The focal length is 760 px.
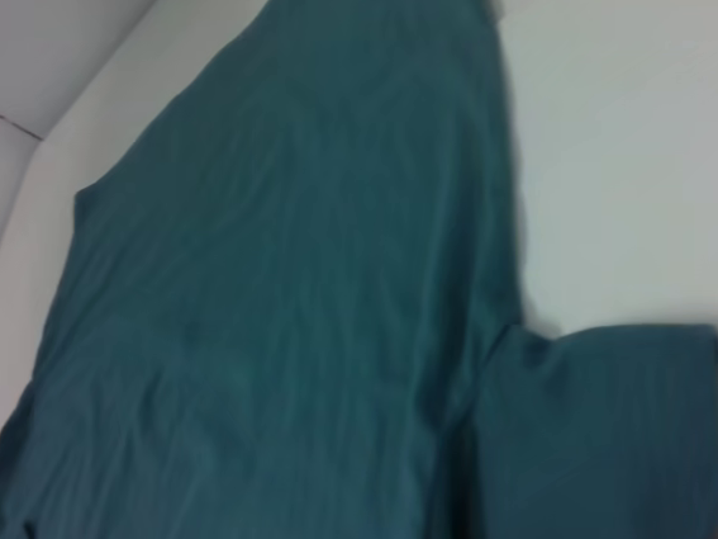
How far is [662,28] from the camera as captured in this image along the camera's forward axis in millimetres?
298

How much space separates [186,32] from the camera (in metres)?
0.850

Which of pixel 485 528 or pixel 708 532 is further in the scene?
pixel 485 528

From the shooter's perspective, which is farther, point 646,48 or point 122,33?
point 122,33

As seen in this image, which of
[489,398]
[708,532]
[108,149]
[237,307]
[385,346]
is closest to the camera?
[708,532]

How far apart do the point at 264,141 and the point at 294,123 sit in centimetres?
3.6

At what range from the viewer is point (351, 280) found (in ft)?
1.234

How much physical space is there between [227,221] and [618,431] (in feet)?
1.155

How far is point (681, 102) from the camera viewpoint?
0.274 meters

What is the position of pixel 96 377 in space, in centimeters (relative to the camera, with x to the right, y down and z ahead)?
(-19.4, 8.0, 57.6)

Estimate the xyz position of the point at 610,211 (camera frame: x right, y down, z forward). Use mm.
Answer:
(90, -21, 276)

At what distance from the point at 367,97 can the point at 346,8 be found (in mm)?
115

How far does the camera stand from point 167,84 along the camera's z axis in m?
0.815

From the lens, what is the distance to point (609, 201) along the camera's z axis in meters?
0.279

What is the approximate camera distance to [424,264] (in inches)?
13.26

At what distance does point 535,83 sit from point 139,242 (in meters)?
0.403

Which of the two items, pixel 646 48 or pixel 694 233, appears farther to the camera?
pixel 646 48

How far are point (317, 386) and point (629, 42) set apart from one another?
0.199 meters

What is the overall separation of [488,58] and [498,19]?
27 mm

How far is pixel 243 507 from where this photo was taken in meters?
0.356

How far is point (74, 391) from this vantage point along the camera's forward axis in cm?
59.7

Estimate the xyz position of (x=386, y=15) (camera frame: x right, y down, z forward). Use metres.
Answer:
(0.018, -0.159, 0.484)

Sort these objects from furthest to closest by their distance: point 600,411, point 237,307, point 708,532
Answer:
1. point 237,307
2. point 600,411
3. point 708,532
